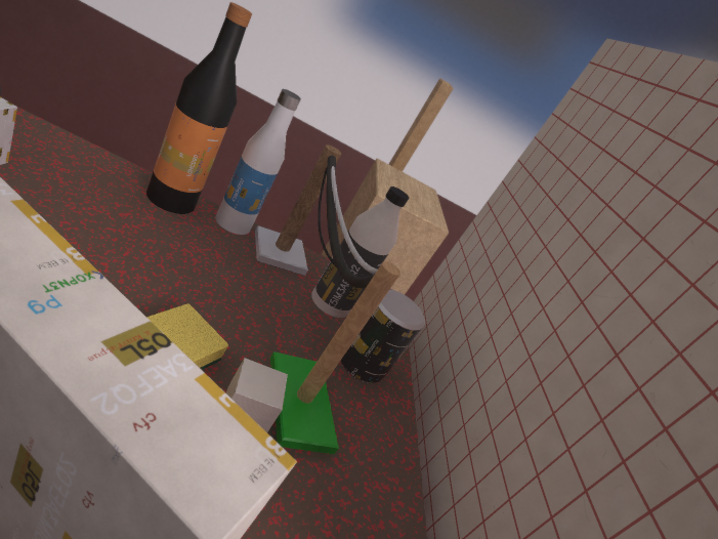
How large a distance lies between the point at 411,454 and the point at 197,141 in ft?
1.650

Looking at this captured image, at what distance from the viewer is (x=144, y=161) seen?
2.636 metres

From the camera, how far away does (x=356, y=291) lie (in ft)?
2.345

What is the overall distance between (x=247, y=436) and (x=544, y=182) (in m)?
0.571

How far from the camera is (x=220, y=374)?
1.752 ft

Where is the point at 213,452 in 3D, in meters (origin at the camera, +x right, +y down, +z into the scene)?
(-0.065, 0.082, 0.215)

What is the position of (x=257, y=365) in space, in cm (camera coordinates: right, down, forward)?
(-10.6, 10.0, 50.3)

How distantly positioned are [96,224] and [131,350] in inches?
18.22

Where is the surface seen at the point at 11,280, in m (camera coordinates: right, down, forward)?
(-0.169, 0.005, 0.232)

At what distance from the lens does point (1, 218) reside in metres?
0.259

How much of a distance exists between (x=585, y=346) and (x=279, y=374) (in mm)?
300

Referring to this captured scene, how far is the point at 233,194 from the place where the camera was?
2.449 feet

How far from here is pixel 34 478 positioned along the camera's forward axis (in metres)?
0.233

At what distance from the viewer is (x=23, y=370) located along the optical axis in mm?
212

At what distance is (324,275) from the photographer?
72.7 centimetres

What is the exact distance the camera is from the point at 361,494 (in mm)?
505
